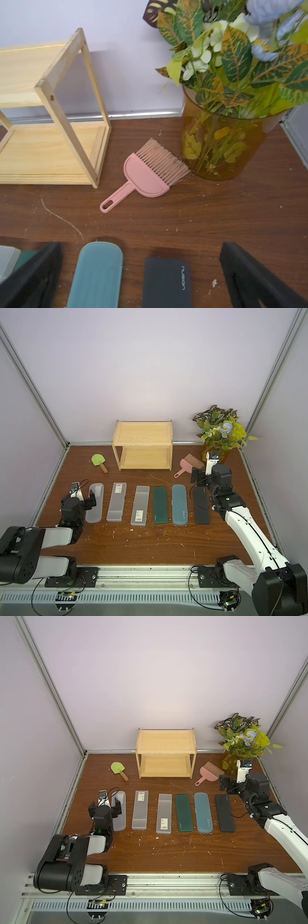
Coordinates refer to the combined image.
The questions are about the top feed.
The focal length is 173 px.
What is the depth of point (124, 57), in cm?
41.8
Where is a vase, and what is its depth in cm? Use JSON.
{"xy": [224, 149], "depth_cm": 29.4}
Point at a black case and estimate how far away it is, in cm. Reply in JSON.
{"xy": [166, 282], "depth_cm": 25.6}
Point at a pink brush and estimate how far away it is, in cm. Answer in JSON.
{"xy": [146, 173], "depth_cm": 39.4}
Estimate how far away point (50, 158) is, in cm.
41.9
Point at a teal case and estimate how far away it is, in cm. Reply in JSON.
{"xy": [98, 272], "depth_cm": 28.3}
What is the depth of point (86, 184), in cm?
40.5
